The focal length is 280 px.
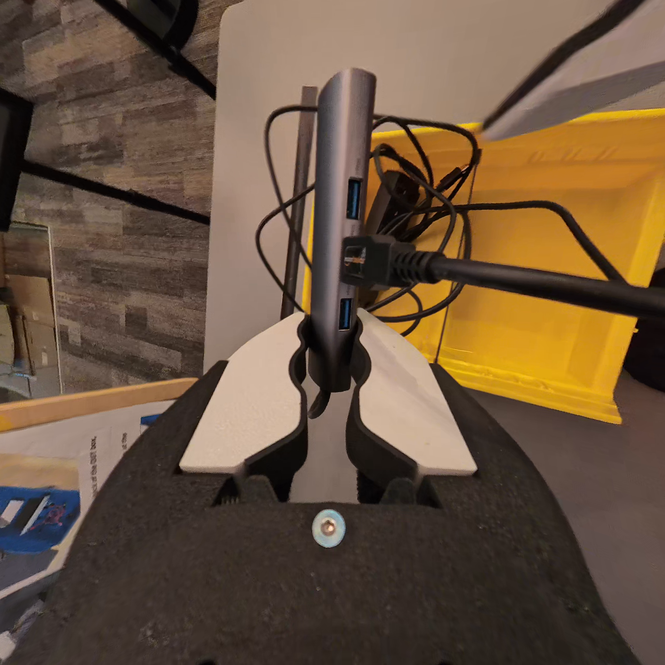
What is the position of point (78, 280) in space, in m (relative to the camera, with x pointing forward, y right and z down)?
(1.885, -1.716, -0.354)

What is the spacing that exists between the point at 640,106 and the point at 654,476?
14.10 inches

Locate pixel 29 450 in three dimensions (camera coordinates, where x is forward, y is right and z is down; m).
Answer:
(0.221, -0.241, 0.094)

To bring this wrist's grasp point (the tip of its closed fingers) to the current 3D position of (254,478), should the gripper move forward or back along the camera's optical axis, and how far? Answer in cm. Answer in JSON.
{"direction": "back", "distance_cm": 8.4}

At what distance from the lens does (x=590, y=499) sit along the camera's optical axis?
1.006ft

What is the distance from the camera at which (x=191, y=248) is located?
4.735ft

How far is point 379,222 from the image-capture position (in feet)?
0.996

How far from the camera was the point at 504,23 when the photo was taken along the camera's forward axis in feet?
0.940

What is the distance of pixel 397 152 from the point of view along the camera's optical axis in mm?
268

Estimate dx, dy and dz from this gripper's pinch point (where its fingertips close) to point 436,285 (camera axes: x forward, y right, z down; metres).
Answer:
(0.195, 0.127, -0.049)

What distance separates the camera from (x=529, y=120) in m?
0.078

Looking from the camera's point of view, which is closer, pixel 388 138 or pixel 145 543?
pixel 145 543

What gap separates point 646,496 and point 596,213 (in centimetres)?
29.3

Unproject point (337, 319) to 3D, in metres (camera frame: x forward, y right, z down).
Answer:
(0.109, 0.002, -0.005)

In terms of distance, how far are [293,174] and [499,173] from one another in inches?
10.37

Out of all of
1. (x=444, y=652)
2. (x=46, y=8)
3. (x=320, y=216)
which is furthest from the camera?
(x=46, y=8)

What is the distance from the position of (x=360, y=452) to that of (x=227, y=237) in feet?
1.529

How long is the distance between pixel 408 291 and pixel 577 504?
0.995ft

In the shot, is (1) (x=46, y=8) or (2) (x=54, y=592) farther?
(1) (x=46, y=8)

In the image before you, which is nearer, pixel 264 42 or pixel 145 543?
pixel 145 543

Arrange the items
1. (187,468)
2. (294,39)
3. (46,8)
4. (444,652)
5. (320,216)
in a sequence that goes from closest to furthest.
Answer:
(444,652) < (187,468) < (320,216) < (294,39) < (46,8)

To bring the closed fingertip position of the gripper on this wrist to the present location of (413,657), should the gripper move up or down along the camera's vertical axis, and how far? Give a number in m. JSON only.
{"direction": "down", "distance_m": 0.051}

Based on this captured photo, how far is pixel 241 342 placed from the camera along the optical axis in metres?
0.474

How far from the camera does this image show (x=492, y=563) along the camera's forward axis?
4.5 centimetres

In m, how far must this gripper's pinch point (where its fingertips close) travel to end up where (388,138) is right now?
0.204

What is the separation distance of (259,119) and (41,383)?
3035 mm

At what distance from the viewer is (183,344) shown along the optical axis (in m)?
1.561
